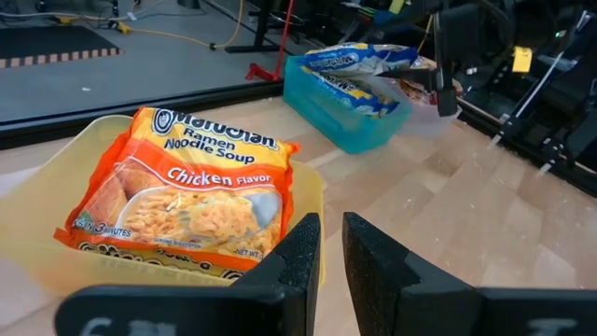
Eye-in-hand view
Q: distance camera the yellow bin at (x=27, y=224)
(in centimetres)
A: Looks like 17 cm.
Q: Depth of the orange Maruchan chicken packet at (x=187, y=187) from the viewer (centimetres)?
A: Maybe 19 cm.
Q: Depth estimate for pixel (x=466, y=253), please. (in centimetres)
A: It's 35 cm away.
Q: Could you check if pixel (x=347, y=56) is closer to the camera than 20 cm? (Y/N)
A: N.
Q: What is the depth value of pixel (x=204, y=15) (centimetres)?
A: Maybe 308 cm.
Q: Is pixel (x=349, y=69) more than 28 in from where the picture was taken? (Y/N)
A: N.
